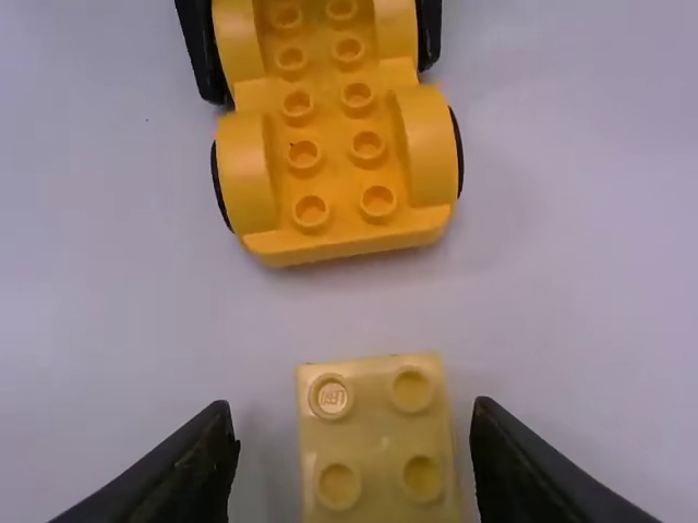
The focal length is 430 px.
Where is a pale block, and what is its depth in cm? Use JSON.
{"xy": [373, 420], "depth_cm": 9.0}
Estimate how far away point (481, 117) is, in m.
0.138
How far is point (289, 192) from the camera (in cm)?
10.9
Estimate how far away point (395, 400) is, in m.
0.089
